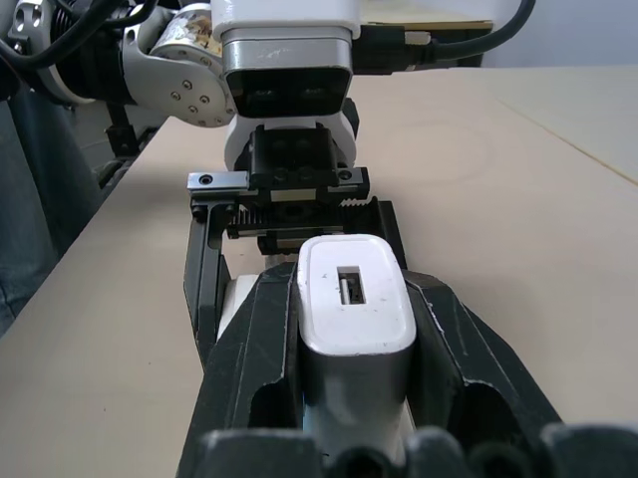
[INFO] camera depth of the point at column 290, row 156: 153 mm
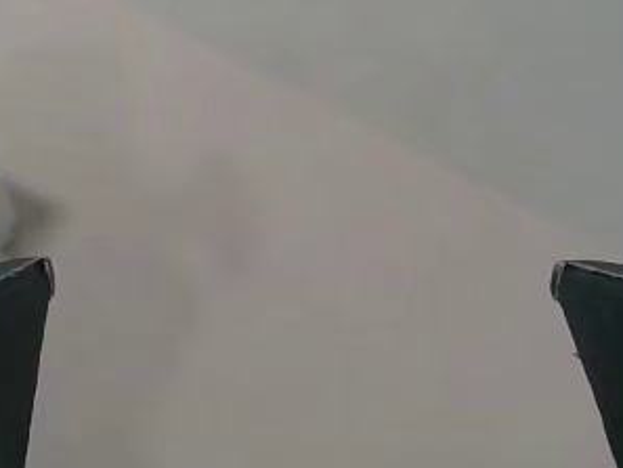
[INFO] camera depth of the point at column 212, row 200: 347 mm
